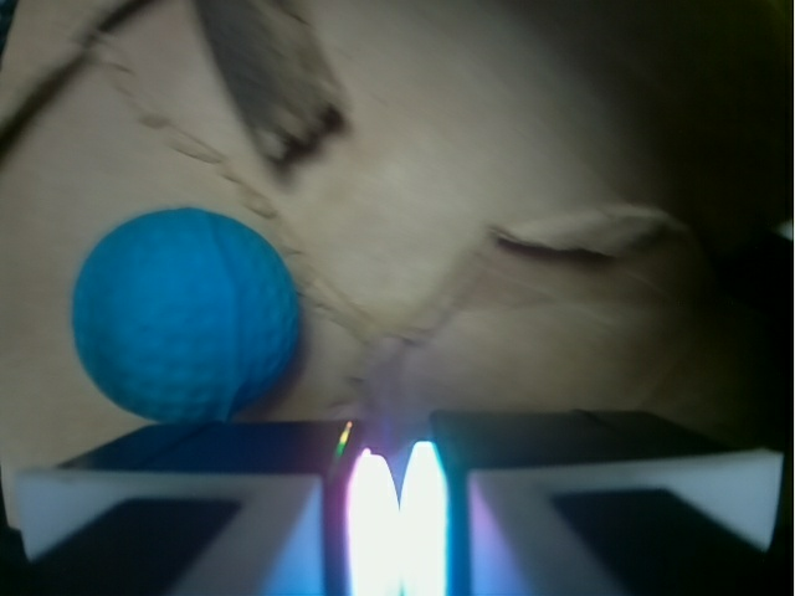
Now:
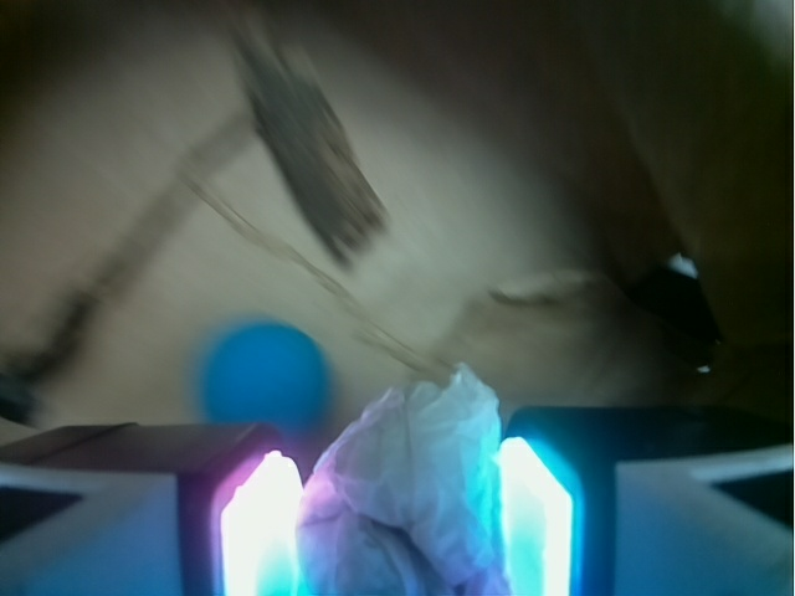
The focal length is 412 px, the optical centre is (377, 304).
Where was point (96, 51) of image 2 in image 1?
out of view
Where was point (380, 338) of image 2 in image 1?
[319, 290]
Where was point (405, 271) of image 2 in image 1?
[368, 193]
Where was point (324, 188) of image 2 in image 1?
[245, 37]
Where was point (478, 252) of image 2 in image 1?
[485, 178]
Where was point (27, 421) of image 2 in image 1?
out of view
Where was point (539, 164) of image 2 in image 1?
[594, 50]
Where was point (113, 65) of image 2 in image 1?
out of view
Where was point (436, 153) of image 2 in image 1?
[436, 22]
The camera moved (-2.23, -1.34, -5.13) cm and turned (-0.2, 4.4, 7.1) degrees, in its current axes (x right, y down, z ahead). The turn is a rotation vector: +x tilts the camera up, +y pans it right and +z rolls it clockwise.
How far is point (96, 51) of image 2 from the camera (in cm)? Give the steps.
In image 1: out of view, so can't triangulate
Estimated depth ~ 13.0 cm
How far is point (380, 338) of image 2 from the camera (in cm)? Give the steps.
In image 1: (319, 290)
Lens distortion: small
Corrected for the turn = (319, 290) rotated by (0.2, -4.4, -7.1) degrees = (285, 298)
Parallax in x = 285 - 380 = -95 px
Pixels from centre = 285 - 377 = -92 px
Depth = (focal length * move right - pixels from centre * move ahead) / parallax = (412 * (-2.23) - (-92) * (-5.13)) / (-95) = (-918.76 - 471.96) / (-95) = -1390.72 / (-95) = 14.6 cm
